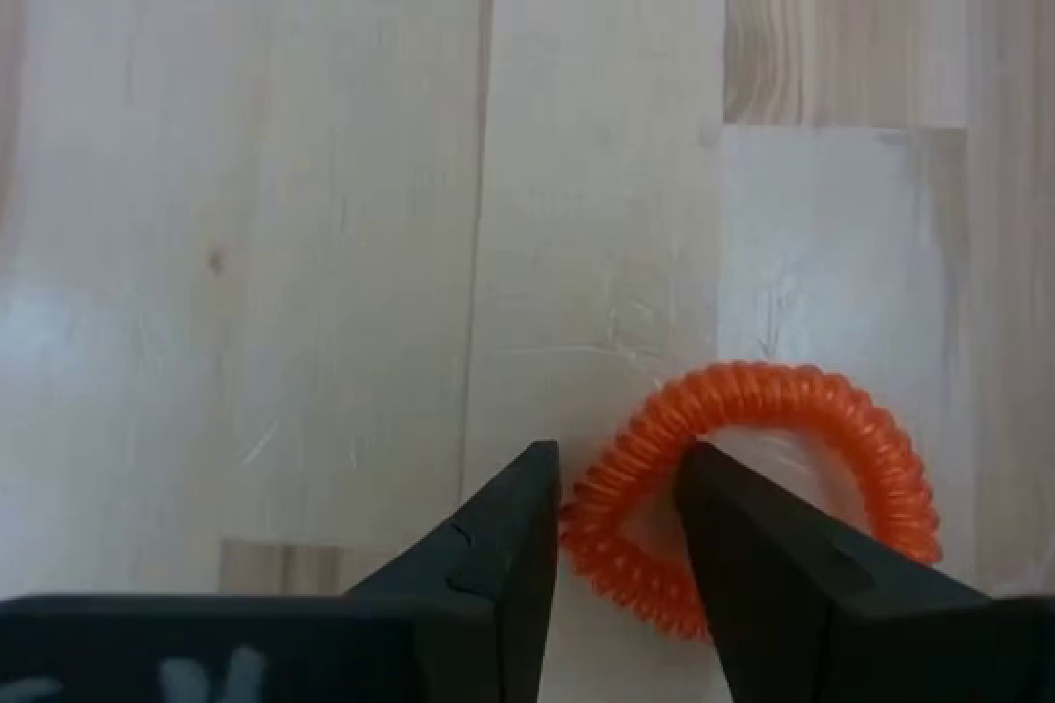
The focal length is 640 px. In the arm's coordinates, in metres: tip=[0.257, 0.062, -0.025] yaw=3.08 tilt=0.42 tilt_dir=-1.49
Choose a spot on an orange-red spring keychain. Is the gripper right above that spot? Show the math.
Orange-red spring keychain: pixel (786, 395)
Spot straight below the gripper: (623, 463)
Offset right in the image ≈ 0.023 m
Offset up in the image ≈ 0.011 m
Image right, in the arm's axes = (cos(yaw), sin(yaw)) = (cos(3.08), sin(3.08)) = (-0.998, 0.062)
Image up, in the arm's axes = (-sin(yaw), cos(yaw)) = (-0.062, -0.998)
Move = offset right × image right + offset up × image up = 0.023 × (-0.998, 0.062) + 0.011 × (-0.062, -0.998) = (-0.024, -0.010) m
New position = tip + move = (0.257, 0.062) + (-0.024, -0.010) = (0.233, 0.052) m
Length of the move = √((-0.024)² + (-0.010)²) = 0.026 m
Lined up (within 0.02 m)? 0.026 ≥ 0.02, so no
